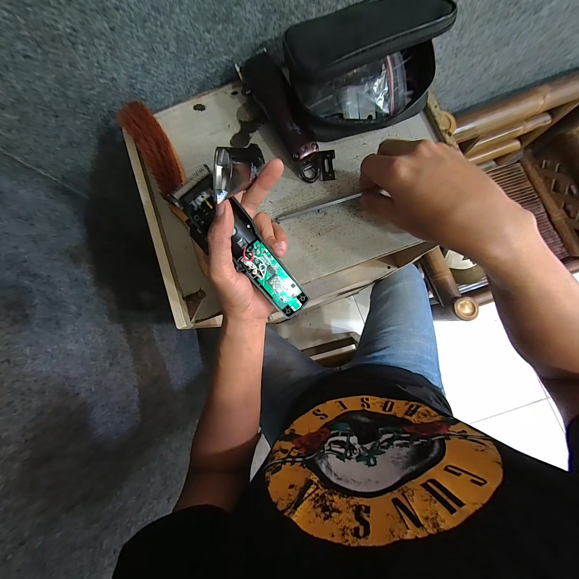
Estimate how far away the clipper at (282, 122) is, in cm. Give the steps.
Opposite edges: (249, 57), (319, 175)
True size ≈ 17.4 cm
Size in the image = √((319 − 249)² + (175 − 57)²) = 137 px
Focal length ≈ 250 px
Depth = focal length × true size ÷ size in the image = 250 × 17.4 ÷ 137 = 31.8 cm
